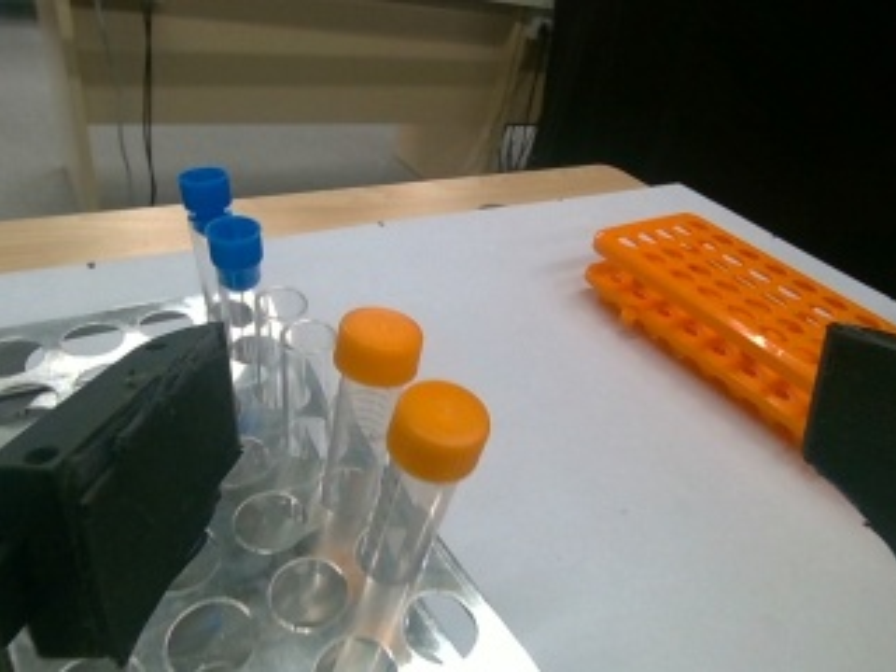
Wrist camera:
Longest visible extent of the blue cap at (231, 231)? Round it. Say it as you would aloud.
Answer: two centimetres
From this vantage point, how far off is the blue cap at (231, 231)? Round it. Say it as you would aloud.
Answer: eighteen centimetres
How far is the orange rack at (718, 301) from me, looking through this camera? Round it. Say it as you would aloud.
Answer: thirty-seven centimetres
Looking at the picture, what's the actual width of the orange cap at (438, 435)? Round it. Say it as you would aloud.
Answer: two centimetres
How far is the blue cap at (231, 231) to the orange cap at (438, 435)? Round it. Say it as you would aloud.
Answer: ten centimetres
